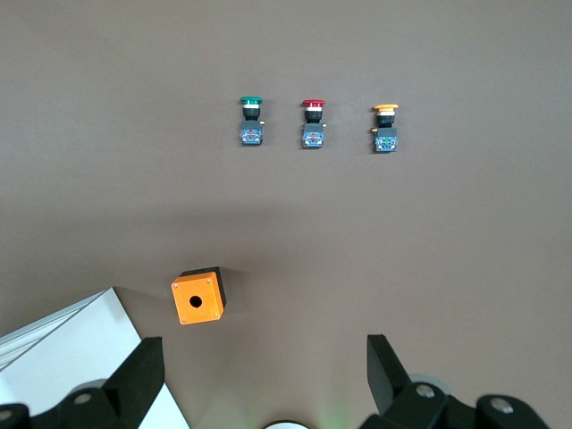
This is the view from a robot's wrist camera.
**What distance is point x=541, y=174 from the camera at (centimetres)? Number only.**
60.1

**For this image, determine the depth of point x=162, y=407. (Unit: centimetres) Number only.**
65.0

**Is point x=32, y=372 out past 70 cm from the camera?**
no

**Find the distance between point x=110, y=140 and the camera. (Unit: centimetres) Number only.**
60.9

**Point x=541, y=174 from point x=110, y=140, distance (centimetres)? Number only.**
76.1

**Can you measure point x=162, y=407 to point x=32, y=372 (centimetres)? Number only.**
29.2

